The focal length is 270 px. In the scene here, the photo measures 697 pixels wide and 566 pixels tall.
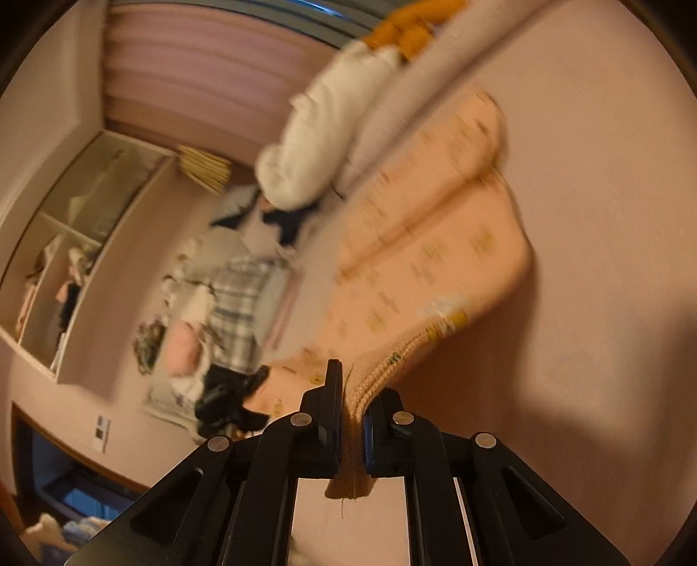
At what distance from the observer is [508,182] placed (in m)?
0.235

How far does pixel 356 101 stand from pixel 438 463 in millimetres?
660

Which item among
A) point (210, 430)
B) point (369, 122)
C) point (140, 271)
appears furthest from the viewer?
point (140, 271)

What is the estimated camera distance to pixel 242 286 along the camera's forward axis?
99.8 centimetres

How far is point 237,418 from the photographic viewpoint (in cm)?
30.8

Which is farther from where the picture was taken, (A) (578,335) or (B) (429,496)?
(A) (578,335)

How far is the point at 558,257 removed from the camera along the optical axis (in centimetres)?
16.7

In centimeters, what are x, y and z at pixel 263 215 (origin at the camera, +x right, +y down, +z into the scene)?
(-25.4, -25.1, 78.1)

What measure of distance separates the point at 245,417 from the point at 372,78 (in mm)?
709

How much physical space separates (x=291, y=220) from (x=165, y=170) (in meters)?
1.143

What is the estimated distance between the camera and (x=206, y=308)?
0.976 m

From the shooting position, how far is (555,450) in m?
0.116

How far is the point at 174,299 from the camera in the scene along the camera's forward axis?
1.141m

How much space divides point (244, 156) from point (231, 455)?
1.753m

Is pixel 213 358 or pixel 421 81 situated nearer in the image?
pixel 421 81

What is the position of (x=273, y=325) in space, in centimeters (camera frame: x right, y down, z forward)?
(-21.5, 8.3, 78.3)

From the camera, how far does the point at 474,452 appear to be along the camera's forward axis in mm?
63
